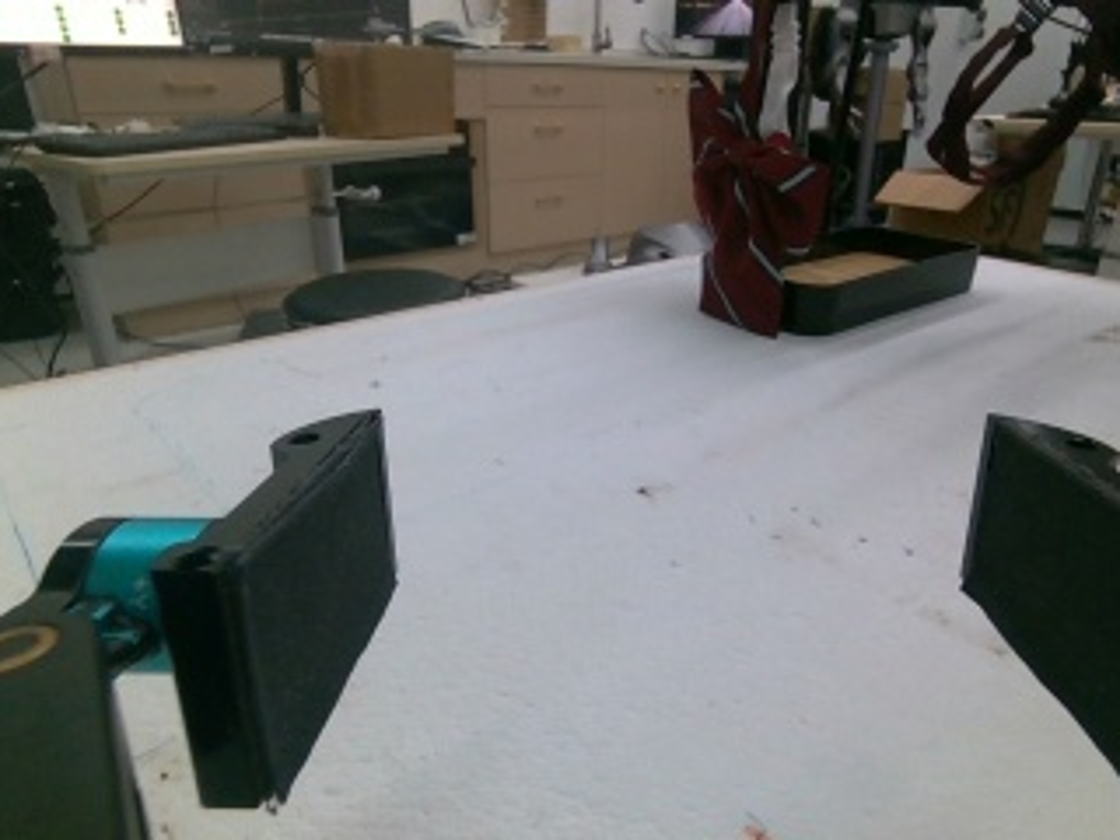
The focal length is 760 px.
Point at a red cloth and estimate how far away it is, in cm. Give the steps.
Pixel: (757, 183)
Edge pixels: (698, 205), (824, 197)
Span in pixels = sqrt((824 - 698)^2 + (205 - 197)^2) = 126 px
True span: about 7.0 cm
Distance = focal length * true span / span in pixels = 760 * 7.0 / 126 = 42.2 cm
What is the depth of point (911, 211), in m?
2.198
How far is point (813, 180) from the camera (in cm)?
38.5
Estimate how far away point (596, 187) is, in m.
3.195
